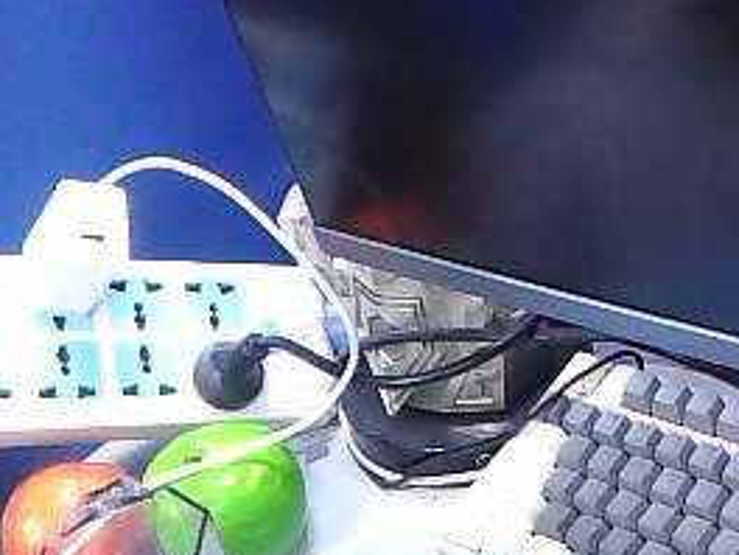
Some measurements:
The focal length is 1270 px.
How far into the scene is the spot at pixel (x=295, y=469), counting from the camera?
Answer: Roughly 0.672 m from the viewpoint.
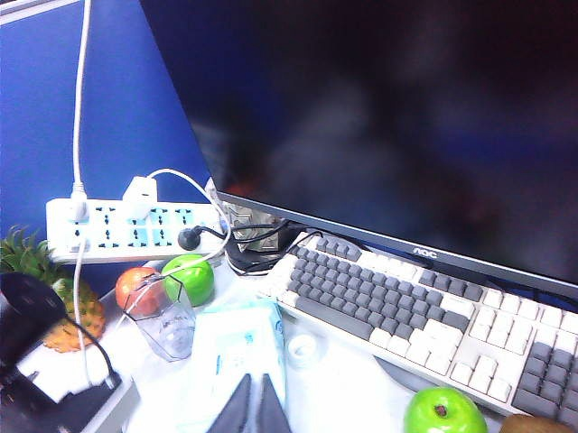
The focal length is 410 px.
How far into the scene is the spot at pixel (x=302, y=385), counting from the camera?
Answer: Roughly 0.515 m from the viewpoint.
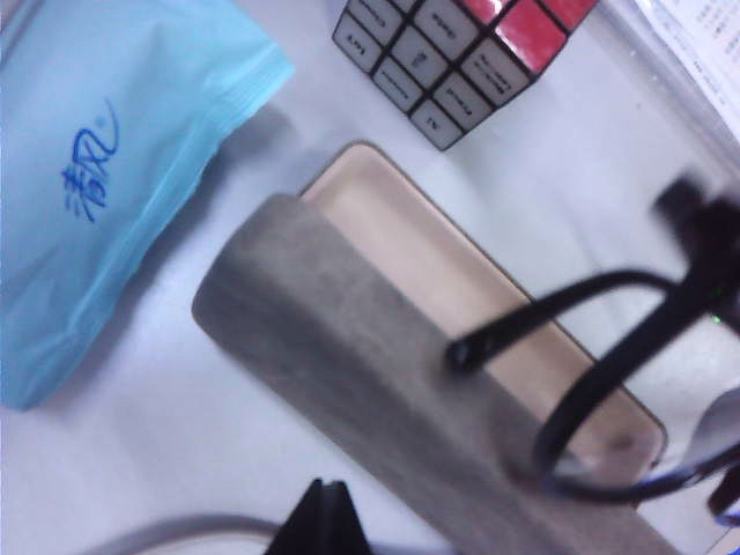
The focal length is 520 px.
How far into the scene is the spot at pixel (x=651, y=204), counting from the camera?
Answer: Roughly 0.223 m from the viewpoint.
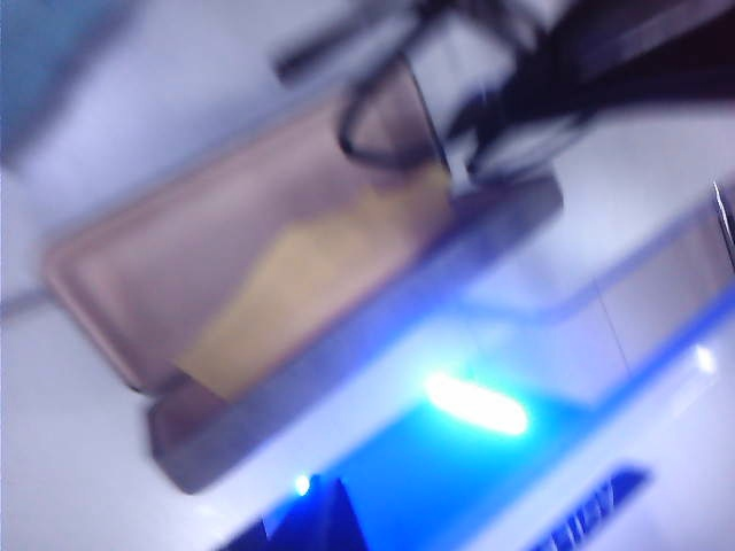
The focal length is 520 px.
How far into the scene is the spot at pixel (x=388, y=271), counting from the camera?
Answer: Roughly 0.242 m from the viewpoint.
